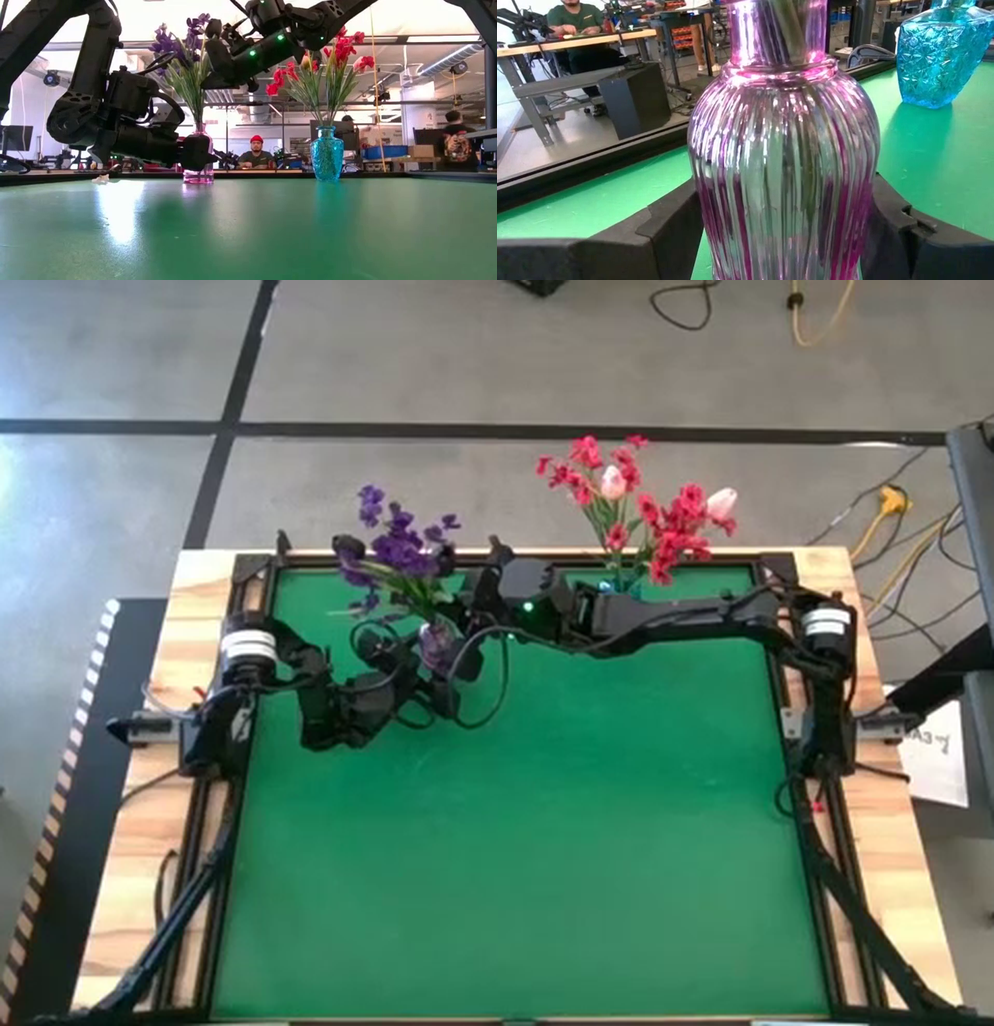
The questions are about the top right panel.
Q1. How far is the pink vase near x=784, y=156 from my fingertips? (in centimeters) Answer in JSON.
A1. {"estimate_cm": 4.6}

